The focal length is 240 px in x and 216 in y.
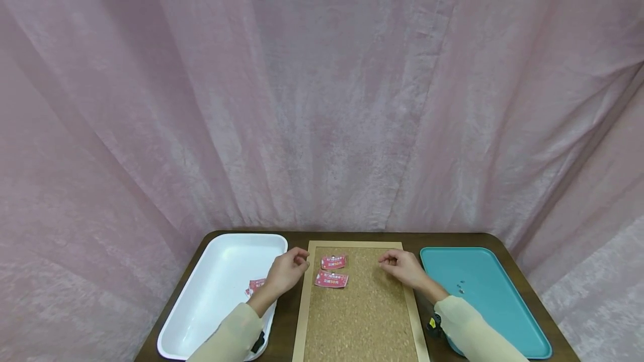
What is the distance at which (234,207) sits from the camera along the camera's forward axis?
79.9 cm

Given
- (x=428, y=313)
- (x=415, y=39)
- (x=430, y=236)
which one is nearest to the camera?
(x=415, y=39)

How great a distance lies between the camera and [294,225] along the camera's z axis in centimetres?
85.5

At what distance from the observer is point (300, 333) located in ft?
1.947

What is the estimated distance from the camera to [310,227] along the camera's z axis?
0.867m

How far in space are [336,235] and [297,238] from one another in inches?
5.75

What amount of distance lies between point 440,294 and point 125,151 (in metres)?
0.776

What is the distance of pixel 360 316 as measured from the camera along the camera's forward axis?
0.613m

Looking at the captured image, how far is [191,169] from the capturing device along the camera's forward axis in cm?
66.5

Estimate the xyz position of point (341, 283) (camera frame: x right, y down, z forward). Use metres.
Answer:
(0.045, 0.322, 0.680)

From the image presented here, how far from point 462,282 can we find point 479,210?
9.28 inches

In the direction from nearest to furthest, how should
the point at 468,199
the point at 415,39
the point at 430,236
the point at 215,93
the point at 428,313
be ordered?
the point at 415,39, the point at 215,93, the point at 428,313, the point at 468,199, the point at 430,236

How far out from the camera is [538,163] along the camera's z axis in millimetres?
579

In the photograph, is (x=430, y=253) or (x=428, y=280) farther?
(x=430, y=253)

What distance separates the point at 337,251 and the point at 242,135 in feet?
1.583

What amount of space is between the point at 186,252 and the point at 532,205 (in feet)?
3.419

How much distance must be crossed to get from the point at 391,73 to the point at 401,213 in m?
0.479

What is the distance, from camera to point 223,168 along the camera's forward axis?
671mm

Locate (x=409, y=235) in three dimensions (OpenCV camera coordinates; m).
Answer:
(0.302, 0.221, 0.866)

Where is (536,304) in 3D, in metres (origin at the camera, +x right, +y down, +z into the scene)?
(0.540, 0.353, 0.622)

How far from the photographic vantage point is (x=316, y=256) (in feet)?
2.493

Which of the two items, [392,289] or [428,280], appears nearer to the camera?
[428,280]

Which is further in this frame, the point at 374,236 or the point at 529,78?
the point at 374,236
